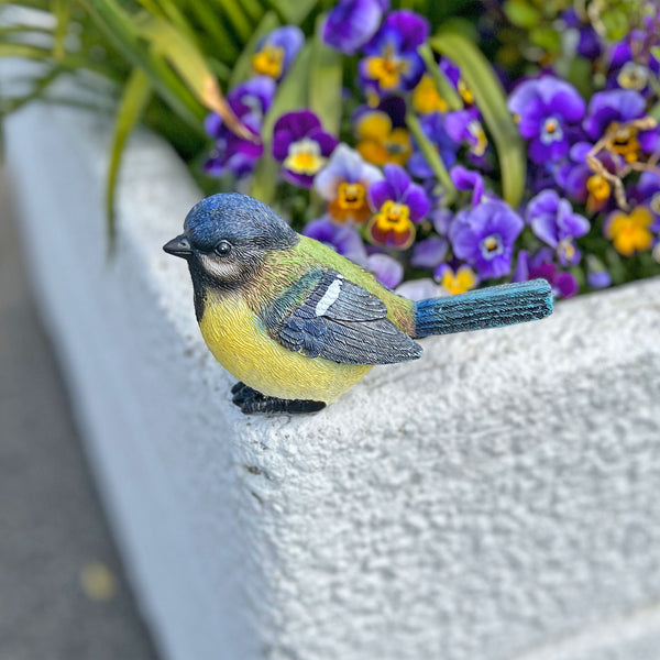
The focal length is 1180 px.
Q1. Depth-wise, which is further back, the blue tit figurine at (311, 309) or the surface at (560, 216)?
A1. surface at (560, 216)

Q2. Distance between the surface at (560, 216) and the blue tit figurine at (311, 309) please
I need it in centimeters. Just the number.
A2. 15.5

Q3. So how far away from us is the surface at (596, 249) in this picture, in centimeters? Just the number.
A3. 54.8

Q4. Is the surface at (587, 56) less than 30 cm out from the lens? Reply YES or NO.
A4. NO

